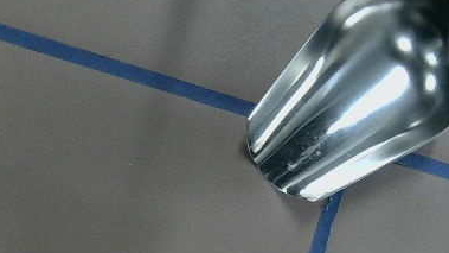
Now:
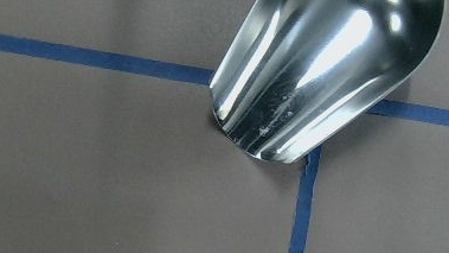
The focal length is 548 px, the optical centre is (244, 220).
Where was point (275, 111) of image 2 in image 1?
[306, 150]
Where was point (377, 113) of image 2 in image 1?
[401, 164]
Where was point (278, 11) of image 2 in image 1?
[323, 57]
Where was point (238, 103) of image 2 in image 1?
[272, 138]
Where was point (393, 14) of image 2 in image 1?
[430, 75]
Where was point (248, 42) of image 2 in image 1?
[290, 81]
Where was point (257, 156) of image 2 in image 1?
[283, 190]
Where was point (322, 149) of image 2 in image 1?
[345, 192]
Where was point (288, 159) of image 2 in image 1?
[312, 197]
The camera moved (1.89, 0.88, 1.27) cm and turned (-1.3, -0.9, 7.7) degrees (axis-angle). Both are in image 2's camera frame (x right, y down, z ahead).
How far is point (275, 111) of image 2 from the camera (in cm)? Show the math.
In image 1: (306, 150)
Lens distortion: small
Corrected for the turn = (306, 150) rotated by (1.3, 0.9, -7.7) degrees = (304, 129)
Disparity in x = 304 - 275 = 29 px
Pixels from centre = 304 - 244 = 60 px
Depth = (focal length * move right - pixels from centre * move ahead) / disparity = (548 * 1.89 - 60 * 1.27) / 29 = (1035.72 - 76.2) / 29 = 959.52 / 29 = 33.1 cm
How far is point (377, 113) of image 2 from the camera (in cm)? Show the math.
In image 1: (401, 164)
Lens distortion: small
Corrected for the turn = (401, 164) rotated by (1.3, 0.9, -7.7) degrees = (401, 130)
Disparity in x = 401 - 377 = 24 px
Pixels from centre = 401 - 244 = 157 px
Depth = (focal length * move right - pixels from centre * move ahead) / disparity = (548 * 1.89 - 157 * 1.27) / 24 = (1035.72 - 199.39) / 24 = 836.33 / 24 = 34.8 cm
